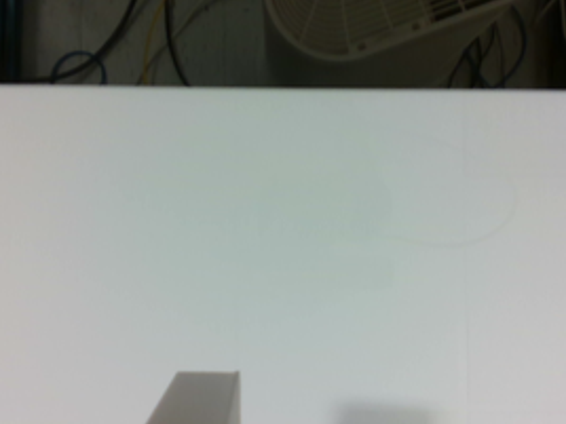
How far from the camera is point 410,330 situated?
0.371 m

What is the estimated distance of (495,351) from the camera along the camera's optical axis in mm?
371

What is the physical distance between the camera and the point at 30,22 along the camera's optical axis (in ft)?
4.596

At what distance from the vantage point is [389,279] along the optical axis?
1.221 feet

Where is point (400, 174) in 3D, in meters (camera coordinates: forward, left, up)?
(0.377, -0.068, 0.022)

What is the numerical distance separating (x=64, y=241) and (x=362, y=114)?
187mm

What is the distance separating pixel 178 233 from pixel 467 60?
1191mm

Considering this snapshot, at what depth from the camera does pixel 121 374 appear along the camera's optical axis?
369mm

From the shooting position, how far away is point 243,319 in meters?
0.371

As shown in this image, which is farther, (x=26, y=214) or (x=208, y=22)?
(x=208, y=22)

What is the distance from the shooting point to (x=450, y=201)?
37.5 centimetres

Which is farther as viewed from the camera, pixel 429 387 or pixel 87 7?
pixel 87 7

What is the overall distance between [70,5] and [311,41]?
689 mm

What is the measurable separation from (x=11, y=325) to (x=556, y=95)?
1.141 feet

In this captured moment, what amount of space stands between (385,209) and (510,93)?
0.099 m

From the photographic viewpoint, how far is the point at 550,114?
1.246 ft

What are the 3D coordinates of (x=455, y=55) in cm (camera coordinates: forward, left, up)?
(117.0, -30.6, 27.8)

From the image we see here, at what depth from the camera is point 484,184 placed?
0.376 meters

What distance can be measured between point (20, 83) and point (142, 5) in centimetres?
31.0

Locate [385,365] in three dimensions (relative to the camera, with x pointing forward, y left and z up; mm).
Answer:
(370, -58, -88)

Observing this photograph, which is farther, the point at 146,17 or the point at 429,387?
the point at 146,17
